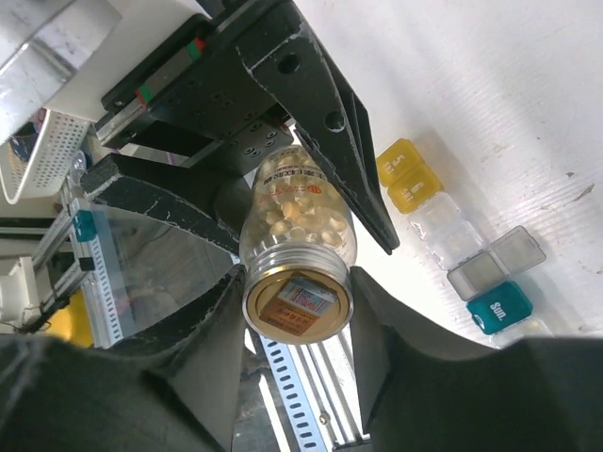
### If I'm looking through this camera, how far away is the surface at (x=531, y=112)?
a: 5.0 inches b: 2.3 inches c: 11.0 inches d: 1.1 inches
c

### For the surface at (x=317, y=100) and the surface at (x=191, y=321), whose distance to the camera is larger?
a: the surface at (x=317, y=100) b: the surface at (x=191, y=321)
a

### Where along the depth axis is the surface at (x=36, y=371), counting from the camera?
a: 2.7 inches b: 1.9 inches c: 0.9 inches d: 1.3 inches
d

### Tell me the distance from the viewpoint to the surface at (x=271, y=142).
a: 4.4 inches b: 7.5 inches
b

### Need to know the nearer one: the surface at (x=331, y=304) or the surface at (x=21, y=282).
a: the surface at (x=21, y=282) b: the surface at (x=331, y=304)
b

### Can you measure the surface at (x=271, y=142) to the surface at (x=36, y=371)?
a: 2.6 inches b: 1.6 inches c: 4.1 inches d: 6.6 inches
d

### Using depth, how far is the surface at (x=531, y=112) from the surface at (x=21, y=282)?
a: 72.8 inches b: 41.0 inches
b

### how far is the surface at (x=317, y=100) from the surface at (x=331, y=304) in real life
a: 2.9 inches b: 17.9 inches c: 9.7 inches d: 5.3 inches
a

